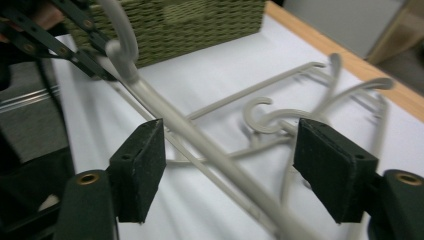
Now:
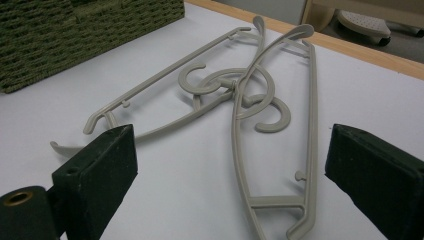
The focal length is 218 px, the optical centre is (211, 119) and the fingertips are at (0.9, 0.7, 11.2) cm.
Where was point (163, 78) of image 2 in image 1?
[229, 104]
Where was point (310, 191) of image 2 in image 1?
out of view
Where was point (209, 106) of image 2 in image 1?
[266, 146]
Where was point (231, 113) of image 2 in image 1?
[286, 159]
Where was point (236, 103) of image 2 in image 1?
[292, 150]
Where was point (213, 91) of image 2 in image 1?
[273, 133]
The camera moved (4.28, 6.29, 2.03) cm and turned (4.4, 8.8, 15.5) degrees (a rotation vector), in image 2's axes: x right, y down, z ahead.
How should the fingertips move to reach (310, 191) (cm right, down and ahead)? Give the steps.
Match in image 1: out of view, so can't triangulate
Depth by eye ≈ 19.7 cm
Right of the camera = (x - centre x) · depth / focal length = (310 - 211) · 19.7 / 218 = 8.9 cm
Down from the camera = (y - centre y) · depth / focal length = (191 - 119) · 19.7 / 218 = 6.5 cm
From the fingertips = (right, down, depth) - fingertips = (8.9, 6.5, 19.7) - (0.9, 0.7, 11.2) = (8.0, 5.8, 8.5) cm
Between the fingers? no
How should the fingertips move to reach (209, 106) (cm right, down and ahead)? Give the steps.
Match in image 1: (266, 146)
Lens distortion: small
Without the rotation = (266, 146) rotated by (-4.4, -8.8, -15.5) degrees = (239, 151)
Parallax in y = 151 - 106 = 45 px
Pixels from centre = 151 - 119 = 32 px
Depth = (focal length · move down - pixels from centre · move ahead) / parallax = (218 · 6.29 - 32 · 2.03) / 45 = (1371.22 - 64.96) / 45 = 1306.26 / 45 = 29.0 cm
Right of the camera = (x - centre x) · depth / focal length = (209 - 211) · 29.0 / 218 = -0.3 cm
Down from the camera = (y - centre y) · depth / focal length = (106 - 119) · 29.0 / 218 = -1.7 cm
From the fingertips = (right, down, depth) - fingertips = (-0.3, -1.7, 29.0) - (0.9, 0.7, 11.2) = (-1.2, -2.4, 17.8) cm
Between the fingers? no
